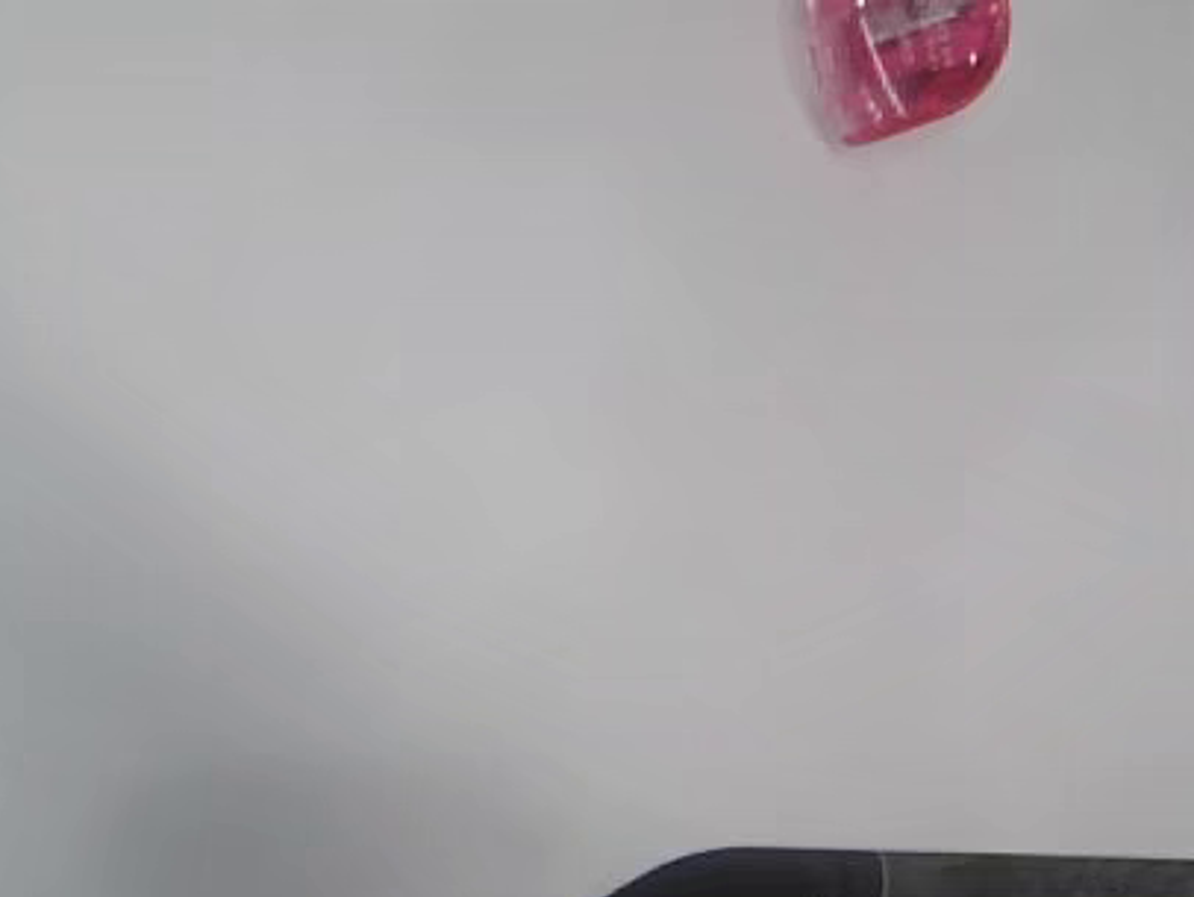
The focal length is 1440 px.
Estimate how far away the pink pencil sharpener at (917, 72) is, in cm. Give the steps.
Real span ≈ 3.6 cm
Opposite edges: (816, 72), (995, 72)
Span in the image = 995 - 816 = 179 px
Distance from the camera = focal length × real span / span in the image = 1440 × 3.6 / 179 = 29.0 cm
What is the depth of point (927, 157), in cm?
31.6
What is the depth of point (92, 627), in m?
0.279
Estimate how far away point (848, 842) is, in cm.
33.9
